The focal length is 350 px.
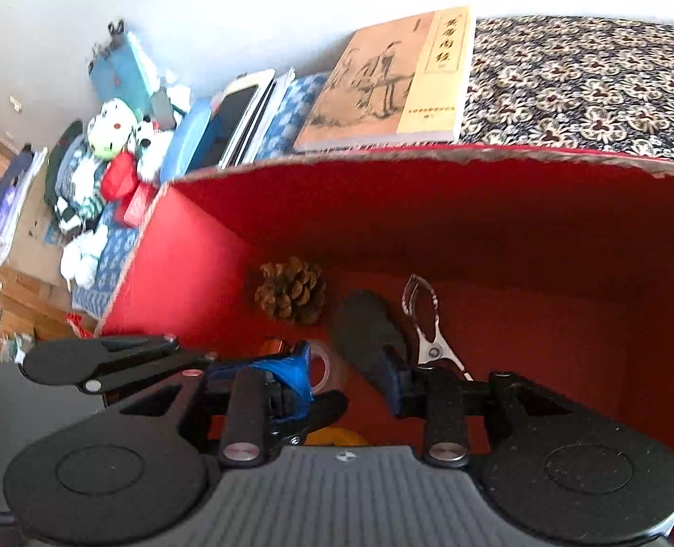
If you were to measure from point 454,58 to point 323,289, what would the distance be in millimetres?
269

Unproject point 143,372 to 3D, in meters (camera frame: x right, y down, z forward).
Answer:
(-0.085, 0.044, 0.132)

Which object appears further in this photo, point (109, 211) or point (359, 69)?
point (109, 211)

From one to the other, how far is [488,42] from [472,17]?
51mm

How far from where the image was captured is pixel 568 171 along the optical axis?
0.090m

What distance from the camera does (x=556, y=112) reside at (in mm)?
230

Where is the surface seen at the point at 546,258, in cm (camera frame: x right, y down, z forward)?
(9.7, -0.6, 14.2)

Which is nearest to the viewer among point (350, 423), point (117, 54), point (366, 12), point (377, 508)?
point (377, 508)

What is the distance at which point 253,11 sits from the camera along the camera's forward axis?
424mm

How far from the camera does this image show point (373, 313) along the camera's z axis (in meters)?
0.217

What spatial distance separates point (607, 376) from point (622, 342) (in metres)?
0.021

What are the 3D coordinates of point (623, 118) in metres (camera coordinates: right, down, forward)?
(0.236, -0.126, 0.193)

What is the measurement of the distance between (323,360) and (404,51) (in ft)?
1.125

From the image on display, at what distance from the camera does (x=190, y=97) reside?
61.8 cm

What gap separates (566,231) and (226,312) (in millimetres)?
244

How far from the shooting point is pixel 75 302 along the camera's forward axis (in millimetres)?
627

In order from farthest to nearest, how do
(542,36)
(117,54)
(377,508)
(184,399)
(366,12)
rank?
(117,54) → (366,12) → (542,36) → (184,399) → (377,508)

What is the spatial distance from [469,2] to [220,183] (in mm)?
397

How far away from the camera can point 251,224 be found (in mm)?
234

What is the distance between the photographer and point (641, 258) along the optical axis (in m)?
0.104

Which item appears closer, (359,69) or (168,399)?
(168,399)

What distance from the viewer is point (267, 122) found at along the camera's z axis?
44.9cm

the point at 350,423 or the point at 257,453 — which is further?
the point at 350,423
